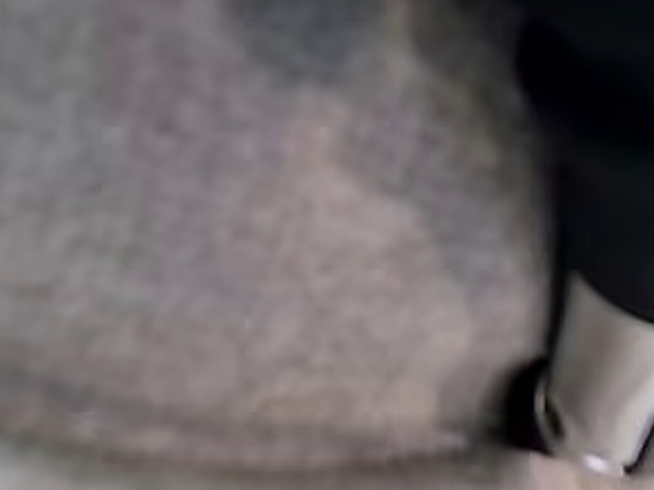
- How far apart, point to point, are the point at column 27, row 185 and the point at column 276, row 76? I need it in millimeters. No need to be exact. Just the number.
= 30
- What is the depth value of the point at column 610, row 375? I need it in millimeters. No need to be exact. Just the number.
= 81
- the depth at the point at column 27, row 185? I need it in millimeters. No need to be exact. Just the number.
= 78
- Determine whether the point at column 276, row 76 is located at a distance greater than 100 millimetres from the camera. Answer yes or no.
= No
